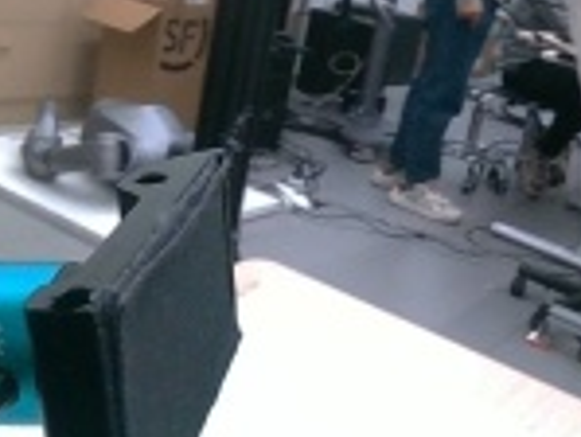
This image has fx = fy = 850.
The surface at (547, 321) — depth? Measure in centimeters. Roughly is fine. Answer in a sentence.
The surface at (547, 321) appears at a camera distance of 233 centimeters.

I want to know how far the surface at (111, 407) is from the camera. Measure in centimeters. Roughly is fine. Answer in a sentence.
The distance from the camera to the surface at (111, 407) is 8 centimeters.

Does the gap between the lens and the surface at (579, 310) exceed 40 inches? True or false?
True

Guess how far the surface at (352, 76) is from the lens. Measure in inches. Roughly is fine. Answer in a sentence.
The depth of the surface at (352, 76) is 165 inches.

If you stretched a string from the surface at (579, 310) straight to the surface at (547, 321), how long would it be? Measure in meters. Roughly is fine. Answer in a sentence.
The surface at (547, 321) lies at a distance from the surface at (579, 310) of about 0.17 meters.

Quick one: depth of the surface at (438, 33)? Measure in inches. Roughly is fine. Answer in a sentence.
Looking through the camera, the surface at (438, 33) is about 115 inches away.

